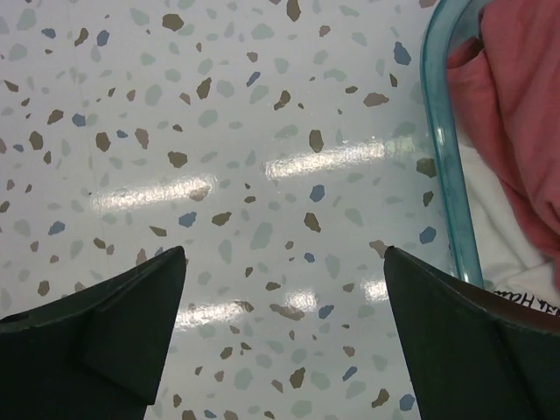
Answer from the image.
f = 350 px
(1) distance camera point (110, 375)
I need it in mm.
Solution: The depth of point (110, 375) is 87 mm.
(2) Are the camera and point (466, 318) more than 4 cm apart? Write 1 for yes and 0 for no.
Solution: 1
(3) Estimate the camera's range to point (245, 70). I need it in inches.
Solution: The range from the camera to point (245, 70) is 12.2 in.
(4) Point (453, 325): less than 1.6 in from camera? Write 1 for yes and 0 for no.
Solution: 0
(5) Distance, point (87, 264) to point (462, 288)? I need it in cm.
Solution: Straight-line distance, point (87, 264) to point (462, 288): 33.6 cm.
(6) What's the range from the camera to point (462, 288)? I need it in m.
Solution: The z-distance from the camera to point (462, 288) is 0.099 m.
